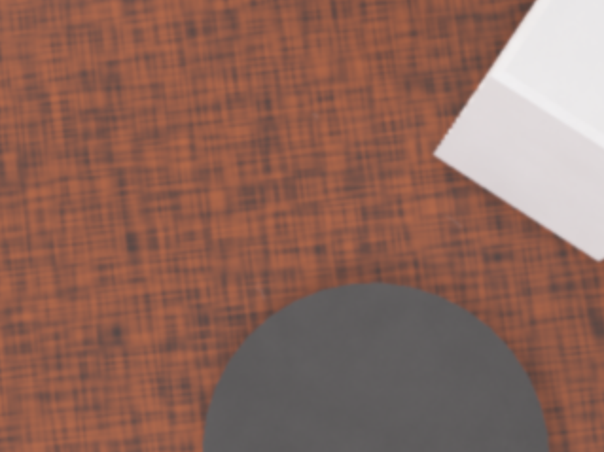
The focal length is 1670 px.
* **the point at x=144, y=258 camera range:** 48 cm.
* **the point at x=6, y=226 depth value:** 48 cm.
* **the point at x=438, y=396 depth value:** 47 cm.
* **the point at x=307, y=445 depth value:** 47 cm.
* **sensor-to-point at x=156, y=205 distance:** 48 cm.
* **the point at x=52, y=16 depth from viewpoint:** 49 cm.
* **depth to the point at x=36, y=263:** 48 cm.
